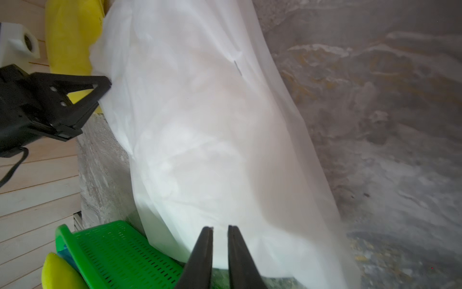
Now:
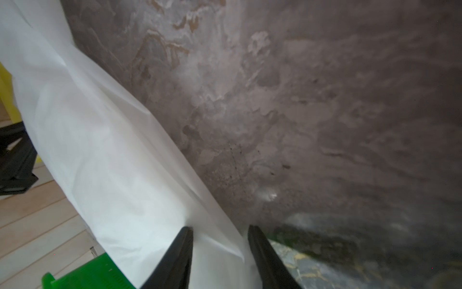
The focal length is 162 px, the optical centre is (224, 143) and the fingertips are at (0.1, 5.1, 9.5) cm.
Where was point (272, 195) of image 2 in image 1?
[346, 211]
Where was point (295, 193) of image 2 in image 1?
[366, 214]
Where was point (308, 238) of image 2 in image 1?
[364, 245]
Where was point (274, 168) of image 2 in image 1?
[355, 194]
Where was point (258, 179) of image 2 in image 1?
[338, 197]
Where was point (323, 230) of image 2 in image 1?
[378, 242]
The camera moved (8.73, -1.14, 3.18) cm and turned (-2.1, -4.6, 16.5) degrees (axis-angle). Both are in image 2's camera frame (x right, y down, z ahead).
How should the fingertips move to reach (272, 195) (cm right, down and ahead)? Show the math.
Match in image 1: (346, 211)
Lens distortion: small
Without the rotation = (346, 211) rotated by (2.1, 4.6, -16.5) degrees = (381, 167)
Parallax in x = 381 − 272 = 109 px
Pixels from centre = 381 − 224 = 157 px
Depth = (focal length × move right − pixels from centre × move ahead) / parallax = (162 × 8.73 − 157 × 3.18) / 109 = (1414.26 − 499.26) / 109 = 915 / 109 = 8.4 cm
Right of the camera ≈ 2.5 cm
Down from the camera ≈ 2.5 cm
From the fingertips = (right, down, depth) − fingertips = (2.5, 2.5, 8.4) − (0.1, 5.1, 9.5) = (2.4, -2.6, -1.1) cm
Would closing now pinch that exact spot? no
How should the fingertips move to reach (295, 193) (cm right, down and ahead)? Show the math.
Match in image 1: (366, 214)
Lens distortion: small
Without the rotation = (366, 214) rotated by (2.1, 4.6, -16.5) degrees = (404, 165)
Parallax in x = 404 − 295 = 109 px
Pixels from centre = 404 − 224 = 180 px
Depth = (focal length × move right − pixels from centre × move ahead) / parallax = (162 × 8.73 − 180 × 3.18) / 109 = (1414.26 − 572.4) / 109 = 841.86 / 109 = 7.7 cm
Right of the camera ≈ 3.4 cm
Down from the camera ≈ 2.2 cm
From the fingertips = (right, down, depth) − fingertips = (3.4, 2.2, 7.7) − (0.1, 5.1, 9.5) = (3.3, -2.9, -1.8) cm
Would closing now pinch that exact spot? no
